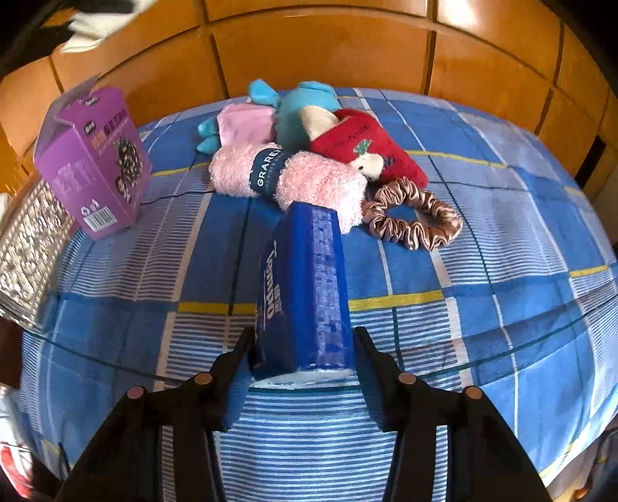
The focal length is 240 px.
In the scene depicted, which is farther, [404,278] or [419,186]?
[419,186]

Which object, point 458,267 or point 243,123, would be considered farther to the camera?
point 243,123

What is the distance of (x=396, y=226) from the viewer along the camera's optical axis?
0.470 ft

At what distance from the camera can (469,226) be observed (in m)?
0.156

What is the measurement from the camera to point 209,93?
1.092ft

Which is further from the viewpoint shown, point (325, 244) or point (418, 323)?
point (418, 323)

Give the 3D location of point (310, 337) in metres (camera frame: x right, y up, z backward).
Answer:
(0.002, -0.023, -0.080)

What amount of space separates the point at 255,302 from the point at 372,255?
0.080 metres

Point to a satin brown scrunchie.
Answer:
(417, 220)

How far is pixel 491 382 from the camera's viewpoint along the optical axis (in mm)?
95

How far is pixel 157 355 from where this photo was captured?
0.395 feet

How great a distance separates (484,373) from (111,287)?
0.891ft

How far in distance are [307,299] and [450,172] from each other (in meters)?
0.210

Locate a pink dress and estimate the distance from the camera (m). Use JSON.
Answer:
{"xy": [248, 124], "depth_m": 0.184}

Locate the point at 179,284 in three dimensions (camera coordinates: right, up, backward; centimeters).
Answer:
(-8.6, -1.0, -14.8)

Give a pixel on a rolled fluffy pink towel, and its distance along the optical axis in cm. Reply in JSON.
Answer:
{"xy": [309, 181], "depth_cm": 14.1}

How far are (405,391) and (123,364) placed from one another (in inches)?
6.42

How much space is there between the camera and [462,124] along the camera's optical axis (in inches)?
9.95

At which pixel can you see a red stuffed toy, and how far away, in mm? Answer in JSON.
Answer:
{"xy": [359, 146], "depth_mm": 147}

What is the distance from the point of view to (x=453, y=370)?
105 mm

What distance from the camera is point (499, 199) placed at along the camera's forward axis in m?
0.173

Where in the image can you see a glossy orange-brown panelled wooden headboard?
(317, 50)
